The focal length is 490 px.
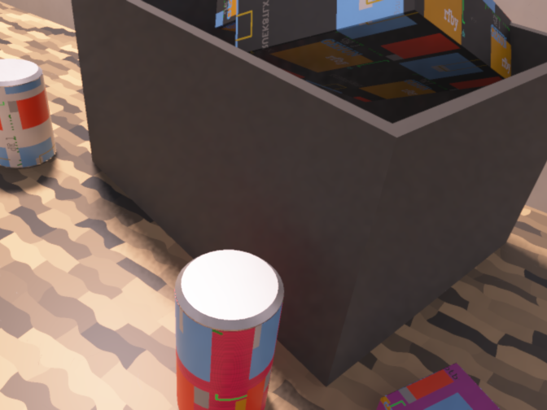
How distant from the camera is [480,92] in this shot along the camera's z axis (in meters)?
0.32

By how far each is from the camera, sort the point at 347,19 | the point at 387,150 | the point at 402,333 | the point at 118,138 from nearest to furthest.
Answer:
1. the point at 387,150
2. the point at 347,19
3. the point at 402,333
4. the point at 118,138

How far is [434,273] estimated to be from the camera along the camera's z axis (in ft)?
1.41

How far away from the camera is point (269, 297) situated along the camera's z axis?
0.947ft

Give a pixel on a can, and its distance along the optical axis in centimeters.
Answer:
(225, 331), 27.2 centimeters

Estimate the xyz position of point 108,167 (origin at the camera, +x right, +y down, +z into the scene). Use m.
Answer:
(-0.194, -0.044, 0.573)

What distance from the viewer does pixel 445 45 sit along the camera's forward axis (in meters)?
0.37

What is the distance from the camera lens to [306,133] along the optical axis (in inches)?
11.99

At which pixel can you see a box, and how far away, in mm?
(379, 43), 369 mm

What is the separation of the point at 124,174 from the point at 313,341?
295mm

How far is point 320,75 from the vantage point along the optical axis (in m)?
0.46

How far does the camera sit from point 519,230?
58.3 cm

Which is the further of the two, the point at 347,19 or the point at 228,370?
the point at 347,19

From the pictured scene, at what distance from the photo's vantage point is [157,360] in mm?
387

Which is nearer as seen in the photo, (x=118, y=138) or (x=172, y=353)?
(x=172, y=353)

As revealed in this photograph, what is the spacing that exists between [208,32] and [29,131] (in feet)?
0.81

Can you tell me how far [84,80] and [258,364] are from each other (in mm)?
391

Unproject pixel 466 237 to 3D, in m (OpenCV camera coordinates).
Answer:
(0.172, 0.029, 0.441)

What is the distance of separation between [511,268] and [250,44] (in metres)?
0.36
